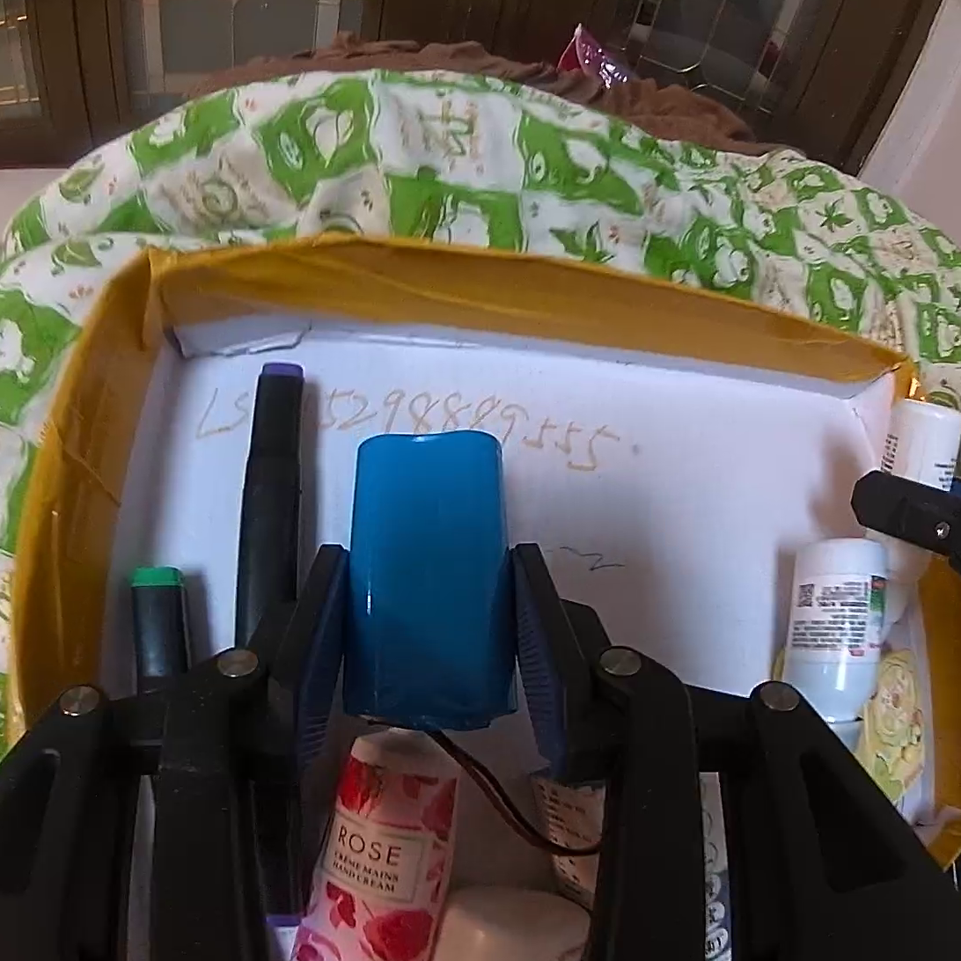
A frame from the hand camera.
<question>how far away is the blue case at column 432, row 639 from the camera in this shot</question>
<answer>103 millimeters.</answer>
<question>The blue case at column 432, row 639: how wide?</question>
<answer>33 millimeters.</answer>
